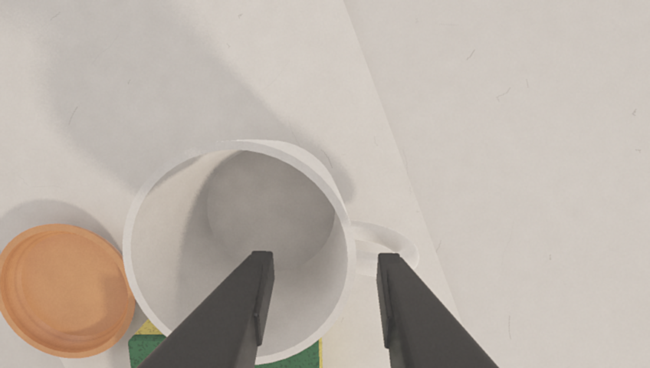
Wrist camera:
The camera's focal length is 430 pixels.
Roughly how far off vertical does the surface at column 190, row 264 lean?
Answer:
~5 deg
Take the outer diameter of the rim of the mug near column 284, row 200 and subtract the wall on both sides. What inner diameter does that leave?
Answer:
~0.086 metres
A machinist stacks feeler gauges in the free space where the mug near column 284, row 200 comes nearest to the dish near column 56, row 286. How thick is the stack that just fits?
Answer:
~0.046 metres
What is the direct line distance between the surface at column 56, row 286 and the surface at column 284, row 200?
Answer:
~0.148 metres
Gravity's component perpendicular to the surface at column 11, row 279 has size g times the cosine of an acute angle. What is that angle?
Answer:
~59 deg
